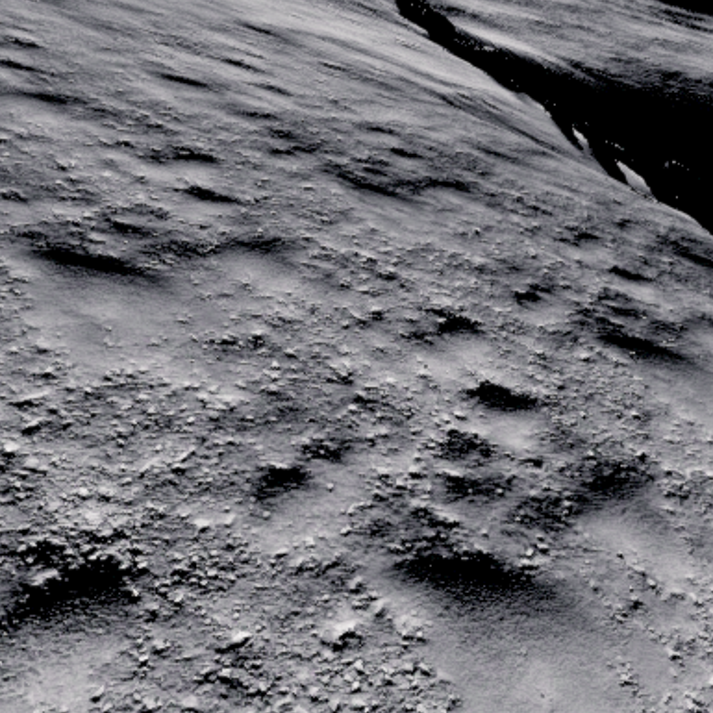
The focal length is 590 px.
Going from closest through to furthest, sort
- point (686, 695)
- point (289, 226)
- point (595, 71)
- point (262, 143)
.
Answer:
point (686, 695) < point (289, 226) < point (262, 143) < point (595, 71)

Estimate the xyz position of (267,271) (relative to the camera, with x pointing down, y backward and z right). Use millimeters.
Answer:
(-876, -6010, -885)

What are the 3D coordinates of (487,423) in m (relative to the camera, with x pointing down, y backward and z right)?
(0.56, -5.06, 1.14)

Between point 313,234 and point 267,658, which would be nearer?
point 267,658

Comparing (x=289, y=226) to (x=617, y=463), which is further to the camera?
(x=289, y=226)

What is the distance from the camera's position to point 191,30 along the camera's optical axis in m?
12.3

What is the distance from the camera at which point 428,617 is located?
359 cm

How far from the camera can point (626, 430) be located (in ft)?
17.9

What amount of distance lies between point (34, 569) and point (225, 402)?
5.33 ft

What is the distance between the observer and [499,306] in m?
6.64

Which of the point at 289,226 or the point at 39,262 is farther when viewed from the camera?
the point at 289,226

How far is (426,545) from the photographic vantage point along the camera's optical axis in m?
3.97

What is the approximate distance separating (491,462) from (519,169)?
771 centimetres

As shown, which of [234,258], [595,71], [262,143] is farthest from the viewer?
[595,71]

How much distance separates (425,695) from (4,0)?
12.6 metres

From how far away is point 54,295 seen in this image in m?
4.96

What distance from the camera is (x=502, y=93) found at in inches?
655

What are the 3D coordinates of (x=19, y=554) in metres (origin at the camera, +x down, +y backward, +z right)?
(1.05, -3.32, -1.80)

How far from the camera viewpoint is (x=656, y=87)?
74.8 meters

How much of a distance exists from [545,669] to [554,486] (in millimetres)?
1490

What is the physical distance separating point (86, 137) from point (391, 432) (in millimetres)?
5476

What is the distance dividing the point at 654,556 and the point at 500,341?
2479mm

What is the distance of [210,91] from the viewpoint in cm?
969
